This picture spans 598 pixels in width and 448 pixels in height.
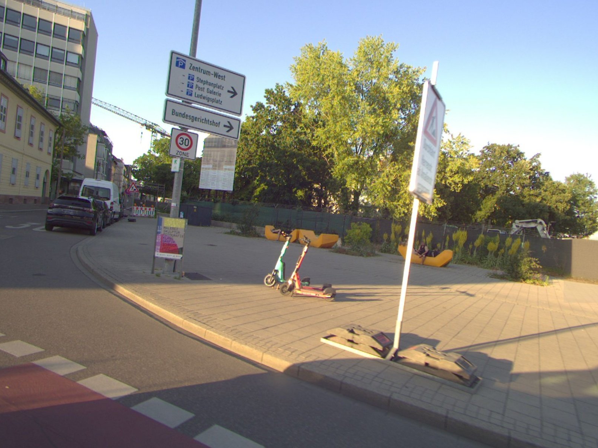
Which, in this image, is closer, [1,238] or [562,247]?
[1,238]

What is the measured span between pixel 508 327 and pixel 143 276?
7439 mm

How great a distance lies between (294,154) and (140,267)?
34.3 meters

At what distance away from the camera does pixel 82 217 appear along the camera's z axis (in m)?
14.7

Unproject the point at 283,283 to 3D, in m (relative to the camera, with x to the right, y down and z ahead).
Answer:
(-0.31, 1.16, 7.42)

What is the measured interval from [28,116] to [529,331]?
4080 cm

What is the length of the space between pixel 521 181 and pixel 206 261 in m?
81.0

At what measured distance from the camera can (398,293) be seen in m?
9.91

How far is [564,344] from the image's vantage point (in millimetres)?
6308

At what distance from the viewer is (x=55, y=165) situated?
44.7 m

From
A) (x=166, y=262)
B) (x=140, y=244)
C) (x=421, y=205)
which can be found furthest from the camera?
(x=421, y=205)

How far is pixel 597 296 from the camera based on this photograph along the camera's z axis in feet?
47.0

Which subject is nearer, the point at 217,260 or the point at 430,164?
the point at 430,164

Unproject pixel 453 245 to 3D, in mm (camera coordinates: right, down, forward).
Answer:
(10861, 1444, 25505)

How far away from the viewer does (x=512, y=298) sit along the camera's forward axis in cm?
1192

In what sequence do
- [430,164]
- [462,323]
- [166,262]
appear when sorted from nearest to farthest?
[430,164] → [462,323] → [166,262]

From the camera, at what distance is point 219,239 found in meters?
21.7

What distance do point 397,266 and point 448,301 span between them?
8.35m

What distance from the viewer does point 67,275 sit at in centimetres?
728

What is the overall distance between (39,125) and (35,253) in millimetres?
34953

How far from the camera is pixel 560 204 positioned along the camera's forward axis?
74900mm

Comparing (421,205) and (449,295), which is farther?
(421,205)

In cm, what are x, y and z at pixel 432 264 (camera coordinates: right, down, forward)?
(728, 209, 1978)
